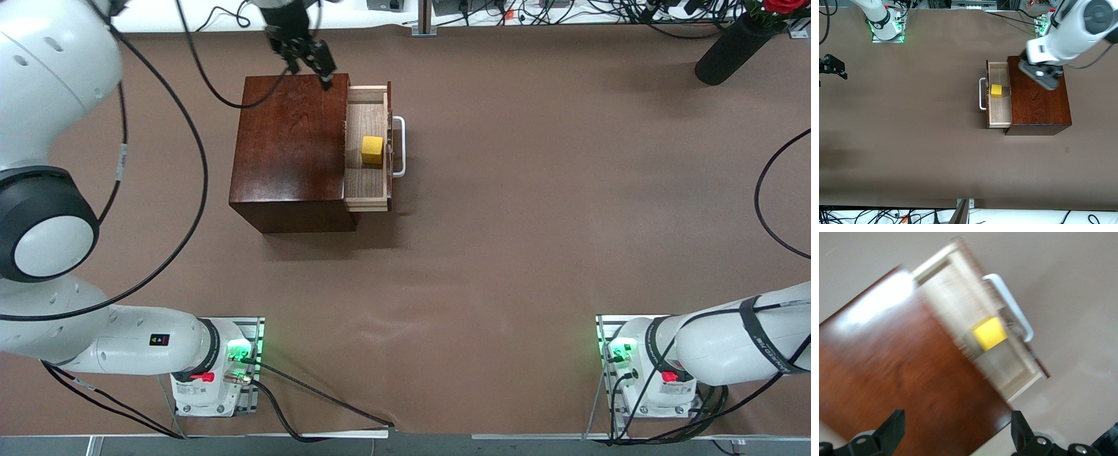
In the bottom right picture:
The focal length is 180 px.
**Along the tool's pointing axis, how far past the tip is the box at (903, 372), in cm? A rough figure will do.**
13 centimetres

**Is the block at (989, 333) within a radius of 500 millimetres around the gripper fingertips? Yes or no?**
yes

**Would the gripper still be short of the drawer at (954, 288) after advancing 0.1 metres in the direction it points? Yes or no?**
yes

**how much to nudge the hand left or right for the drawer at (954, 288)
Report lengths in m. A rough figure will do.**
left 0.02 metres

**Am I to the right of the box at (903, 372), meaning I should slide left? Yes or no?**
yes

